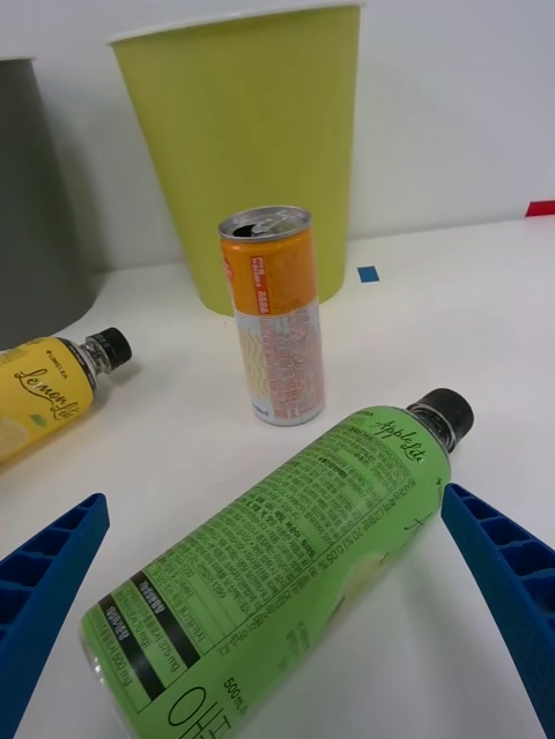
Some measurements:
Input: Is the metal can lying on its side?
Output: No, the metal can is standing upright.
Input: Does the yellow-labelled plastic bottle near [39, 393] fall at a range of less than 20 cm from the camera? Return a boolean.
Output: false
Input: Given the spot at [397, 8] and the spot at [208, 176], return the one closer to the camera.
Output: spot at [208, 176]
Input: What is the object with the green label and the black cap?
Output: It is a plastic drink bottle.
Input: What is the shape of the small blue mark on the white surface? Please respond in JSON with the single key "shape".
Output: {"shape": "square"}
